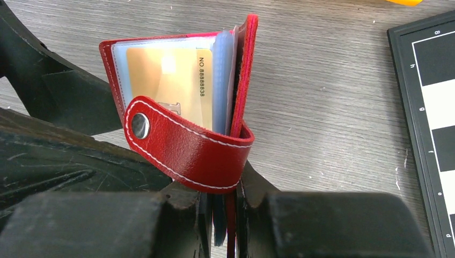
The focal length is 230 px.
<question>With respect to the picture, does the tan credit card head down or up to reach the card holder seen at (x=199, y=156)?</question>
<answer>down</answer>
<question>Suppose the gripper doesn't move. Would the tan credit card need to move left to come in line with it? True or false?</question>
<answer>False.</answer>
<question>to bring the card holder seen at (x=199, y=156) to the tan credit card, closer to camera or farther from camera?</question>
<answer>farther</answer>
